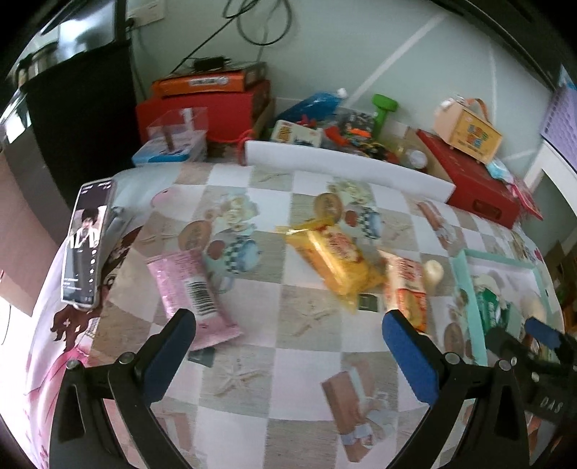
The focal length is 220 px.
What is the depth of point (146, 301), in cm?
18.7
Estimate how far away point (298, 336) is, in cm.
19.3
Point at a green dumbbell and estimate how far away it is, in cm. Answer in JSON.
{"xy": [383, 103], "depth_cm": 44.2}
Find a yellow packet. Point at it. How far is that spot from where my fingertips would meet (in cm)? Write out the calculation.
Where the fingertips would meet: at (287, 306), depth ≈ 13.1 cm
Yellow packet: at (331, 253), depth ≈ 19.7 cm
Forward = object depth − fingertip depth = 19.7 − 13.1 = 6.6 cm
Right of the fingertips ≈ 4.0 cm
Down from the fingertips ≈ -3.0 cm
Total distance = √(forward² + right² + down²) = √(6.6² + 4.0² + (-3.0)²) = 8.3 cm
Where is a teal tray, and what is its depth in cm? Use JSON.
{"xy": [459, 262], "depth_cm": 24.5}
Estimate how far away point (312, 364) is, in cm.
17.8
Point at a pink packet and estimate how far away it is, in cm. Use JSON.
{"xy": [179, 274], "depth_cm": 17.9}
